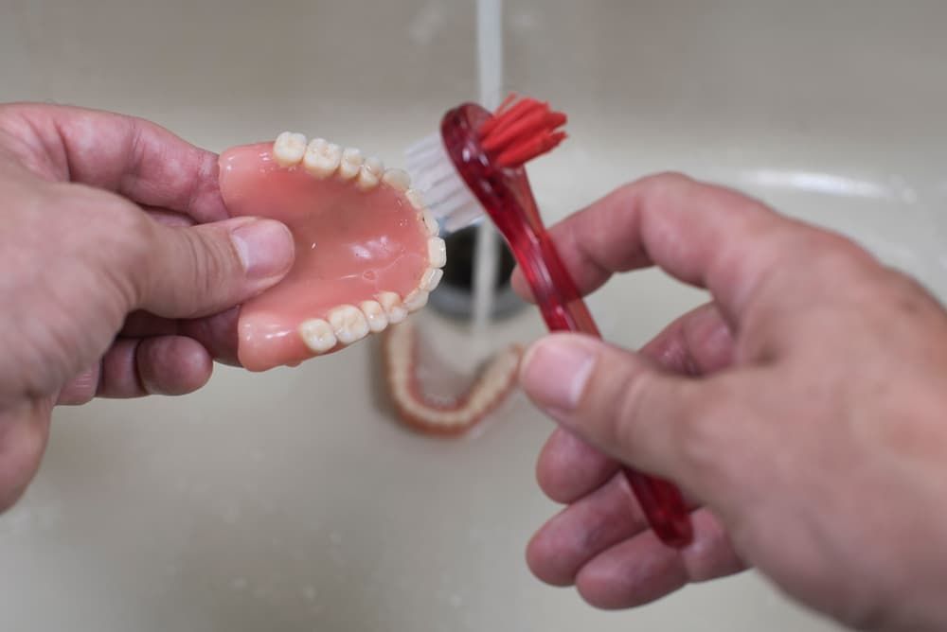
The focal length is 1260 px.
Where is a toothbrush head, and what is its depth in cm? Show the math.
Pixel: (483, 157)
Edges: (424, 197), (557, 112)
Apparent size = √((557 − 424)² + (197 − 112)²) = 158 px
True size ≈ 4.4 cm
Distance = focal length × true size ÷ apparent size = 1260 × 4.4 ÷ 158 = 35.1 cm
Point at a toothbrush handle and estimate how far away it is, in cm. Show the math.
Pixel: (580, 319)
Edges: (538, 237), (680, 546)
Apparent size = √((680 − 538)² + (546 − 237)²) = 340 px
True size ≈ 8.9 cm
Distance = focal length × true size ÷ apparent size = 1260 × 8.9 ÷ 340 = 33.0 cm
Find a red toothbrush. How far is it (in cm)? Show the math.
Pixel: (509, 201)
Edges: (460, 107), (684, 546)
Apparent size = √((684 − 460)² + (546 − 107)²) = 493 px
True size ≈ 13.6 cm
Distance = focal length × true size ÷ apparent size = 1260 × 13.6 ÷ 493 = 34.8 cm
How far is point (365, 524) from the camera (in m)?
0.462
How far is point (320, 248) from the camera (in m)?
0.356
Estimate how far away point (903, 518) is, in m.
0.254
